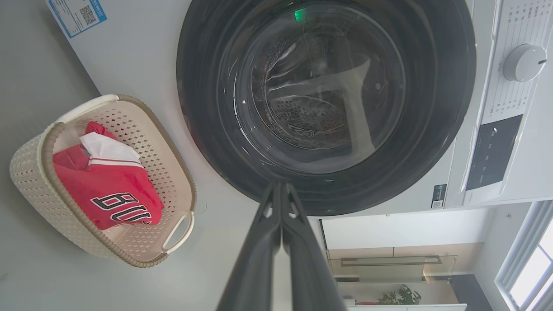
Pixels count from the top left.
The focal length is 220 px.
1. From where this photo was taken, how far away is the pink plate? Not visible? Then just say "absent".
absent
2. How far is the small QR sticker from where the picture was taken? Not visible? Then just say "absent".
16.4 inches
